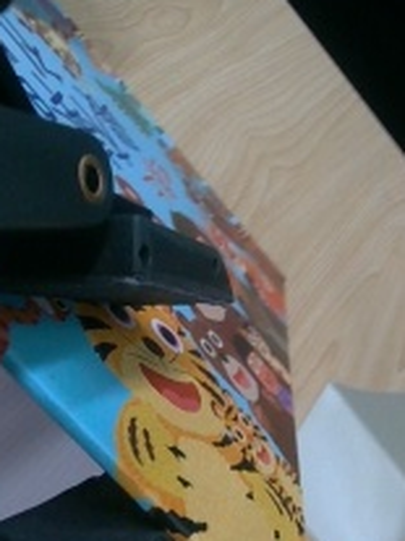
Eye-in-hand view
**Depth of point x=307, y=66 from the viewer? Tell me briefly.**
Point x=307, y=66 sits about 50.5 cm away.

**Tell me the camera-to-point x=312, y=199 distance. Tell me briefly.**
It's 41.2 cm away.

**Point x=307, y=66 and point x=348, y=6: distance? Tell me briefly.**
They're about 43.1 cm apart.

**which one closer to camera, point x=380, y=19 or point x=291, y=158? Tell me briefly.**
Point x=291, y=158 is closer.

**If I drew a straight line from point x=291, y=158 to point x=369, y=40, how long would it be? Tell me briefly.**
Roughly 54.4 cm.

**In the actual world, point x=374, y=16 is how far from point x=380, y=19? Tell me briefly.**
Looks like 0.8 cm.

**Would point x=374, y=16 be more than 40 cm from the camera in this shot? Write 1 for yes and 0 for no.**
1

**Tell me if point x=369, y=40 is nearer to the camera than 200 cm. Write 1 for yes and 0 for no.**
1

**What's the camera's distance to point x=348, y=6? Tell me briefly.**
Somewhere near 86.4 cm.

